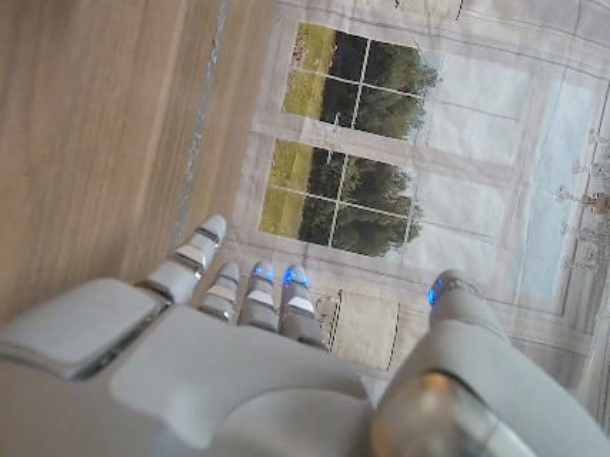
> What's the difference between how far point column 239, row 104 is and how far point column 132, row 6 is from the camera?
Around 10.9 inches deeper.
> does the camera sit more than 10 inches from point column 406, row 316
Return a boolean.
True
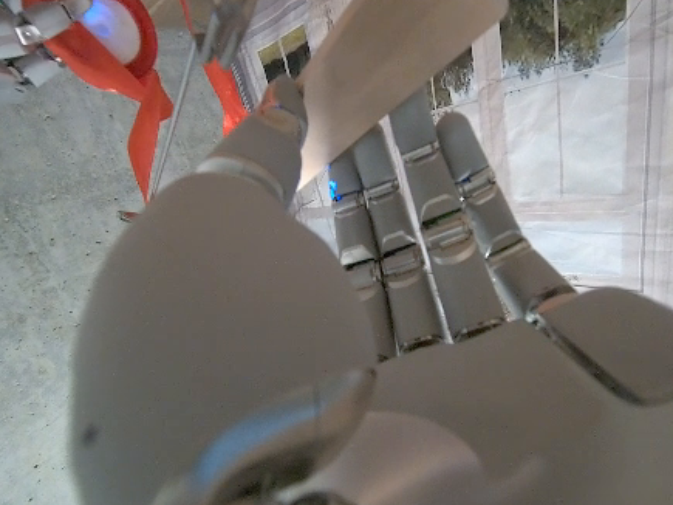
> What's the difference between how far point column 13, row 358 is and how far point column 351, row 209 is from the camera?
Around 21.7 inches deeper.
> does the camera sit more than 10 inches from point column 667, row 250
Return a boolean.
True
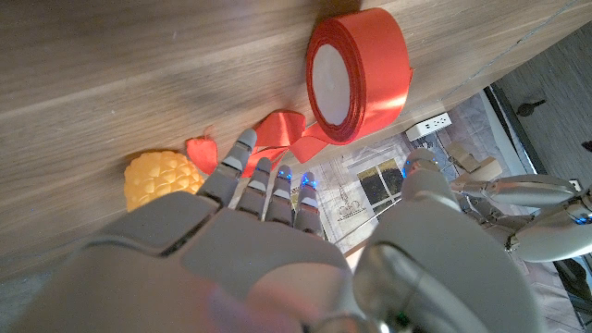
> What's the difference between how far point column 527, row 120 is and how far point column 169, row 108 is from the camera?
Around 49.8 inches deeper.
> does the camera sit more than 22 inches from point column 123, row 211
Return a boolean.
False
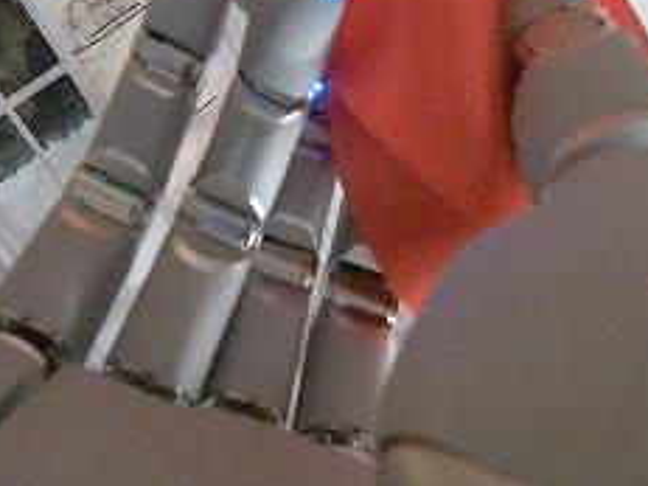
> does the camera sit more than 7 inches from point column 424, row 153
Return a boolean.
False
